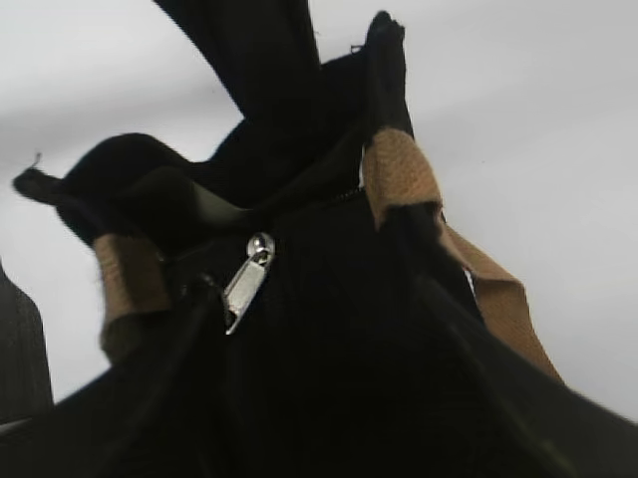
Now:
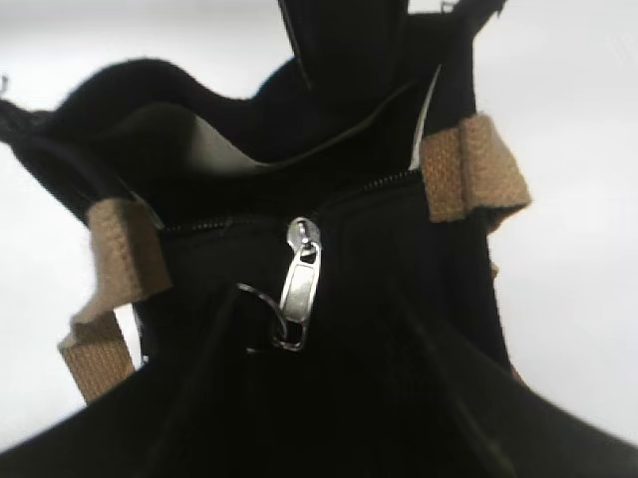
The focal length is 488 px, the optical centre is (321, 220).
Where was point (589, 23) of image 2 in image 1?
[587, 32]
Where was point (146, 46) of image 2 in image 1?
[179, 136]
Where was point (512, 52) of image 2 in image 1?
[513, 74]
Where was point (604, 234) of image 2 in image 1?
out of view
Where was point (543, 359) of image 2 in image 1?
[602, 373]
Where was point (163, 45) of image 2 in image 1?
[194, 132]
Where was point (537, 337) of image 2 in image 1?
[590, 349]
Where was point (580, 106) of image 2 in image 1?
[593, 110]
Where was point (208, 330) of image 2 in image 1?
on the gripper
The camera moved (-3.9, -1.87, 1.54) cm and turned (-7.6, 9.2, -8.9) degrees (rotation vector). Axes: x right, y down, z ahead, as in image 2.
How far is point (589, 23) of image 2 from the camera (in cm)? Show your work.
In image 1: (587, 32)
Lens distortion: small
Without the rotation = (587, 32) rotated by (7.6, -9.2, 8.9) degrees = (534, 9)
Parallax in x = 534 - 589 = -55 px
Pixels from centre = 534 - 321 = 213 px
Depth = (focal length * move right - pixels from centre * move ahead) / parallax = (488 * (-3.9) - 213 * 1.54) / (-55) = (-1903.2 - 328.02) / (-55) = -2231.22 / (-55) = 40.6 cm
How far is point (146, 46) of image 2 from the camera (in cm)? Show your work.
In image 1: (179, 136)
Lens distortion: small
Without the rotation = (179, 136) rotated by (7.6, -9.2, 8.9) degrees = (104, 30)
Parallax in x = 104 - 146 = -42 px
Pixels from centre = 104 - 321 = -217 px
Depth = (focal length * move right - pixels from centre * move ahead) / parallax = (488 * (-3.9) - (-217) * 1.54) / (-42) = (-1903.2 - (-334.18)) / (-42) = -1569.02 / (-42) = 37.4 cm
